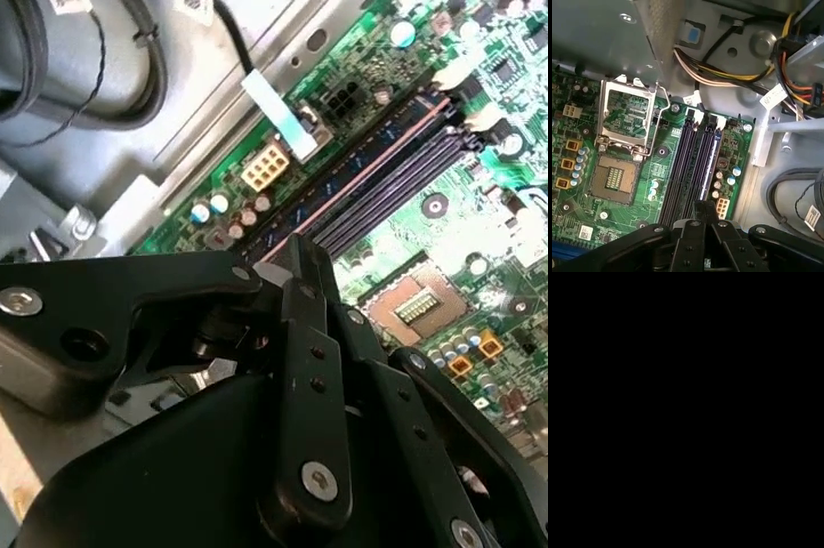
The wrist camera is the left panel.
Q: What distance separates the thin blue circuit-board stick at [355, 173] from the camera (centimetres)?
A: around 16.2 centimetres
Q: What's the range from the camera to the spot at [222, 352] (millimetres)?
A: around 109 millimetres
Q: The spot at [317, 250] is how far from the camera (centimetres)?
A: around 15.3 centimetres
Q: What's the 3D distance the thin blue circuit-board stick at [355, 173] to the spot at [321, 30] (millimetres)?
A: around 62 millimetres
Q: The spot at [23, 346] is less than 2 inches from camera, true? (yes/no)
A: no
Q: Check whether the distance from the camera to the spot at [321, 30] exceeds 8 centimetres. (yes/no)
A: yes
